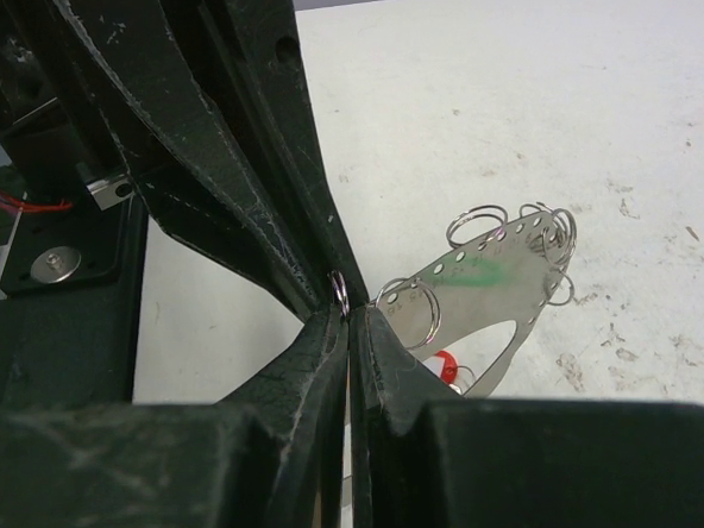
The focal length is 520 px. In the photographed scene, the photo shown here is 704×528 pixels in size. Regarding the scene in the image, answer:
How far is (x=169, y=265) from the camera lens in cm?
32.7

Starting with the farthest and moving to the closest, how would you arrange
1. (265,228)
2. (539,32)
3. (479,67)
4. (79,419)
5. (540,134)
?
(539,32)
(479,67)
(540,134)
(265,228)
(79,419)

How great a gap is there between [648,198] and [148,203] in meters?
0.323

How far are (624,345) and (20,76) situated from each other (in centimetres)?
35.0

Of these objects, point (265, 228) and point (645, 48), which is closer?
point (265, 228)

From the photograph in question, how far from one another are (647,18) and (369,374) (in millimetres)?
579

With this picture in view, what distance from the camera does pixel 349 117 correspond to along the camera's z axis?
1.386 feet

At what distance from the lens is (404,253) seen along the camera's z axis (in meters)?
0.324

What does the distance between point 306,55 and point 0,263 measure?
0.314 meters

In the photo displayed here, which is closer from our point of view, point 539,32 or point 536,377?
point 536,377

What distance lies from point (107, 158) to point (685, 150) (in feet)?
1.283

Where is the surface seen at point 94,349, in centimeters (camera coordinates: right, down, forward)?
(-14.3, 4.7, 28.9)

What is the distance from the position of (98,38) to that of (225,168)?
1.62 inches

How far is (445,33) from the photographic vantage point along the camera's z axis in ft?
1.666

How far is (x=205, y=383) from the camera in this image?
0.895 feet

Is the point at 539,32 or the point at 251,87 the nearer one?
the point at 251,87

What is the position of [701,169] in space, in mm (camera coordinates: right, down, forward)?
(250, -68, 362)

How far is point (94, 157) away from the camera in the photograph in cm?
17.0

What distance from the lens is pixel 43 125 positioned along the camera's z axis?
12.11 inches

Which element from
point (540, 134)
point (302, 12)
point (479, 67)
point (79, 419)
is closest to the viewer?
point (79, 419)

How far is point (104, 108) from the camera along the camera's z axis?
0.476 feet

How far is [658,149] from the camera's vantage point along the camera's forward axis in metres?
0.378

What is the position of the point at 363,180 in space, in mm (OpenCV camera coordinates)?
(8, -60, 371)
